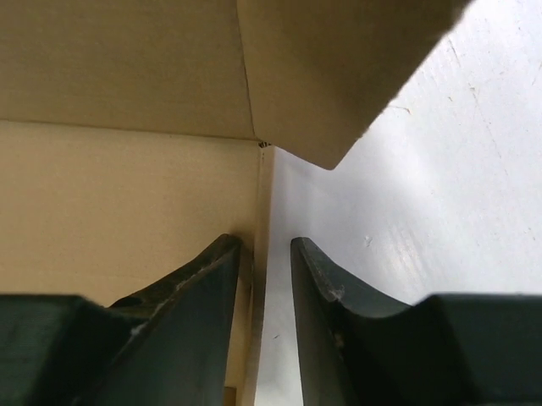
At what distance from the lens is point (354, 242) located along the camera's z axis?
15.0 centimetres

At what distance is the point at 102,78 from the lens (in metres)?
0.086

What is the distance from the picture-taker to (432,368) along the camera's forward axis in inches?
1.19

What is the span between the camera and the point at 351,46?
48mm

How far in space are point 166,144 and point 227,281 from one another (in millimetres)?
67

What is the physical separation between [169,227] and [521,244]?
0.509 feet

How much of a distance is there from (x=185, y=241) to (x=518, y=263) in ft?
0.489

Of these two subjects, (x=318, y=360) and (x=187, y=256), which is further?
(x=187, y=256)

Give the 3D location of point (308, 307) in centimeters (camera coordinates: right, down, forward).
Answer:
(0.9, 2.4, 7.5)

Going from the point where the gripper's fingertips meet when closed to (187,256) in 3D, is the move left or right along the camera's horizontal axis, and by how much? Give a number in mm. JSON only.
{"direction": "left", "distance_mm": 35}

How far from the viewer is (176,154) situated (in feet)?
0.465

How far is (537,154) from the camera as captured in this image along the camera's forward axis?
134 millimetres

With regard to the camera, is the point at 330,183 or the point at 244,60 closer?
the point at 244,60

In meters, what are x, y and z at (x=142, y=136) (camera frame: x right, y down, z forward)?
(-0.053, -0.027, 0.140)

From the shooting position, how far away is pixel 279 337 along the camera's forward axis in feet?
0.542

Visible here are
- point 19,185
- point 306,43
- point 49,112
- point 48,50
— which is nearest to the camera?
point 306,43

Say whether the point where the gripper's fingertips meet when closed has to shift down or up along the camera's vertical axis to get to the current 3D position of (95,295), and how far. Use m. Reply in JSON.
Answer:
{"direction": "down", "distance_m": 0.027}

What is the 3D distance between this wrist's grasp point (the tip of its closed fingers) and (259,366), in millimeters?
71

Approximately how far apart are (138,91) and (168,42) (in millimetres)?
34

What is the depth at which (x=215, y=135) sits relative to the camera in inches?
5.33

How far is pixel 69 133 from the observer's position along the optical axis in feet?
0.464

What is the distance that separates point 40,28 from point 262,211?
3.95 inches

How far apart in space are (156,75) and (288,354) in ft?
0.473

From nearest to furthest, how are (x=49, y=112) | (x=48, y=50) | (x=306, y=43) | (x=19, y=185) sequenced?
(x=306, y=43), (x=48, y=50), (x=49, y=112), (x=19, y=185)

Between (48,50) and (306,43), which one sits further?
(48,50)

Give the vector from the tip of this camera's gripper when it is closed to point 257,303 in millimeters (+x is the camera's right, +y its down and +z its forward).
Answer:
(-3, 30, 8)

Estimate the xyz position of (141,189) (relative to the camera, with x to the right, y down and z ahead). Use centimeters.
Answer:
(-5.6, -0.5, 14.6)
